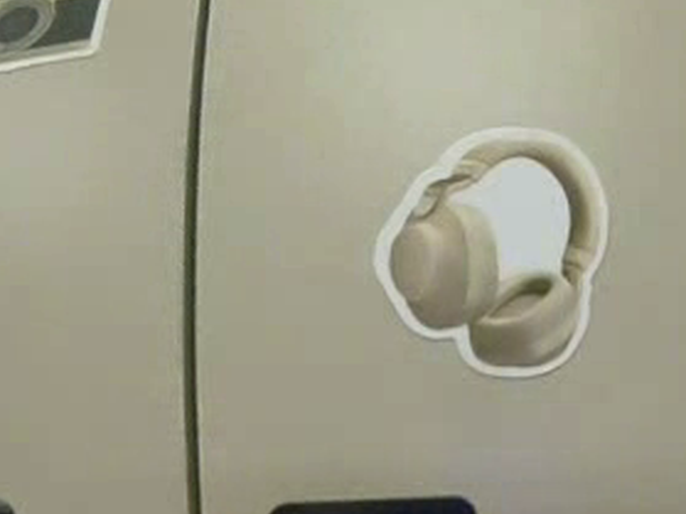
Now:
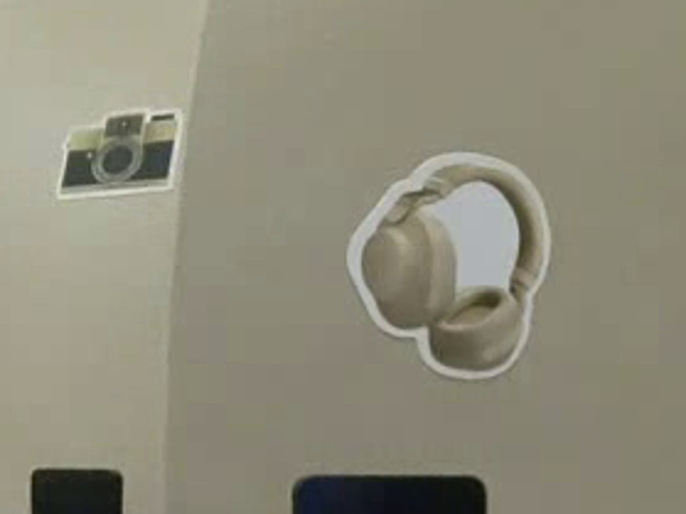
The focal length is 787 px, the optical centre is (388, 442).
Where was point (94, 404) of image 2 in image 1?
out of view
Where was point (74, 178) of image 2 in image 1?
out of view
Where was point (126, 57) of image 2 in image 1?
out of view
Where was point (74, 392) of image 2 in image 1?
out of view
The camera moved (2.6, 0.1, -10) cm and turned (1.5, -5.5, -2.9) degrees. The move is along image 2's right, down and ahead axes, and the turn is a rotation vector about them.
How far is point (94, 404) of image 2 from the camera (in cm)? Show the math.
Match in image 1: out of view, so can't triangulate
Estimated depth ≈ 26.2 cm
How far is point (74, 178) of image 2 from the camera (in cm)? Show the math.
Match in image 1: out of view, so can't triangulate
Estimated depth ≈ 27.3 cm
